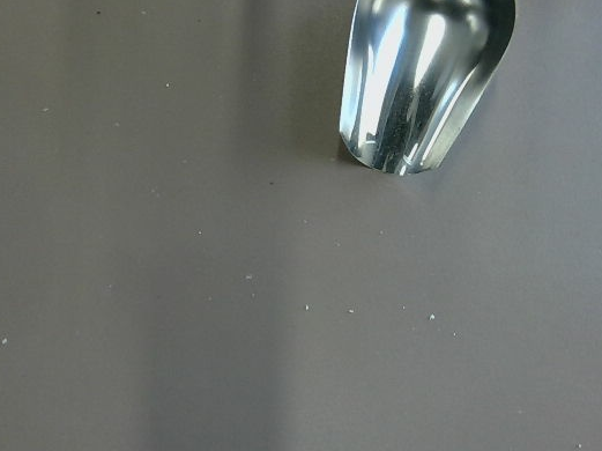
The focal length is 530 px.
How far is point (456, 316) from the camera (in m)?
0.346
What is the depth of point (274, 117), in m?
0.359
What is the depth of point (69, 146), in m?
0.358
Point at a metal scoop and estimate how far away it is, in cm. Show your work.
Pixel: (435, 12)
Opposite edges: (354, 17), (505, 47)
Size in the image = sqrt((505 - 354)^2 + (47 - 17)^2) = 154 px
Physical size ≈ 9.5 cm
Distance from the camera = focal length * physical size / size in the image = 530 * 9.5 / 154 = 32.7 cm
